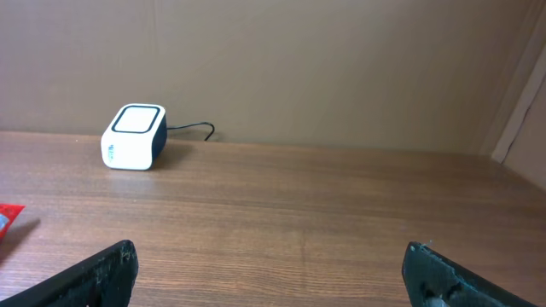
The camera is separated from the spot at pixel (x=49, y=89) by 0.585m.
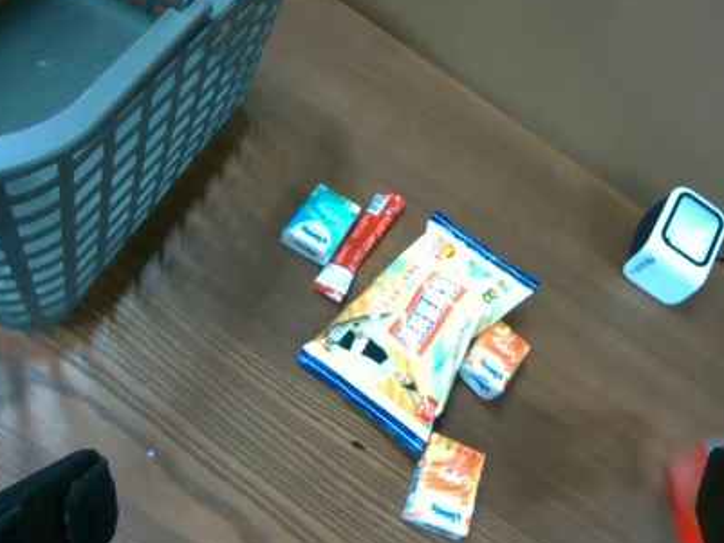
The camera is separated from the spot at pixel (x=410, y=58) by 0.801m.
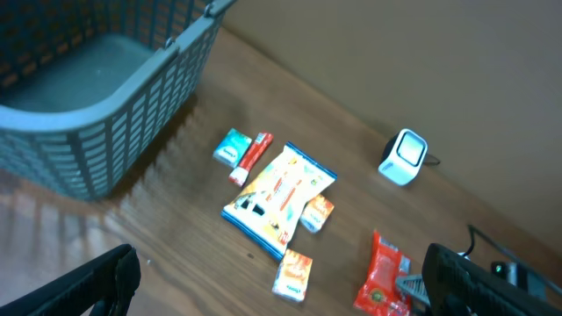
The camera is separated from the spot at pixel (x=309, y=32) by 0.738m.
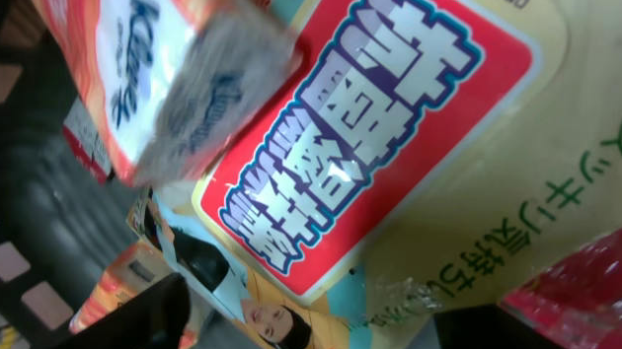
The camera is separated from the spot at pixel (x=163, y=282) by 0.083m.
